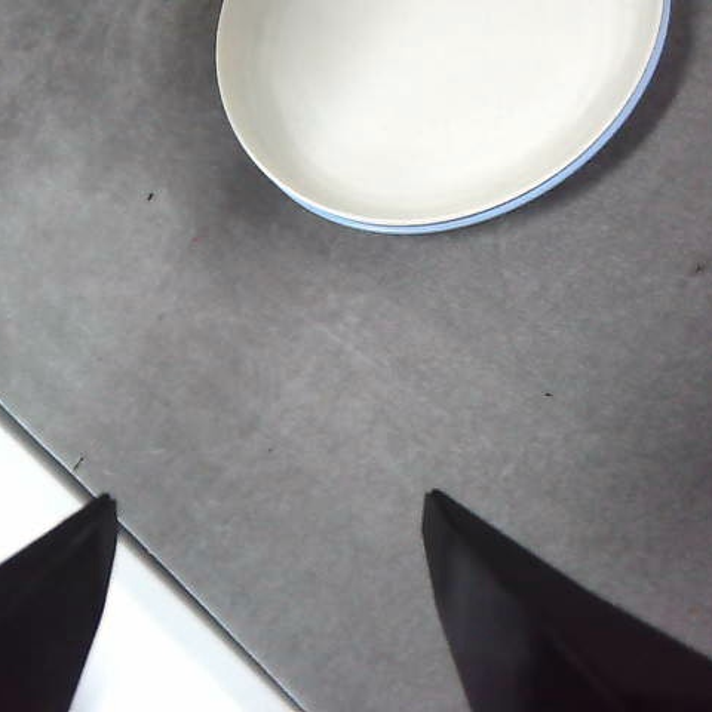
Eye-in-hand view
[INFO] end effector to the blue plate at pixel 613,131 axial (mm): 184
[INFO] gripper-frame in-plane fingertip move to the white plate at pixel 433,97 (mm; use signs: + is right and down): [81, -71]
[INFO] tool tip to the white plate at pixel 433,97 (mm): 270
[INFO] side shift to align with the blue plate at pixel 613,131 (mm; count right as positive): 140
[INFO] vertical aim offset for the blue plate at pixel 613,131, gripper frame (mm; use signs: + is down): -58
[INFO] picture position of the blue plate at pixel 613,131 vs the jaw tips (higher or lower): higher
